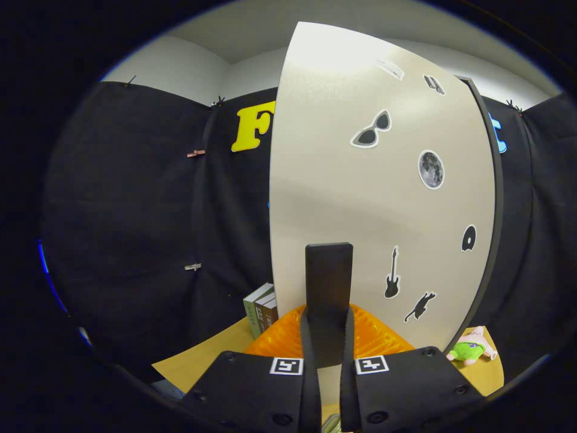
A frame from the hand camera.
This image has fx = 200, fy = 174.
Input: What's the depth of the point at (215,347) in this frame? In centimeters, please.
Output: 51.8
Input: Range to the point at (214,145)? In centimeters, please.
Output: 91.9
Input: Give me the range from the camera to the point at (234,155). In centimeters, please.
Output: 87.2
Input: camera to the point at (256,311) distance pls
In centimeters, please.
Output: 53.3
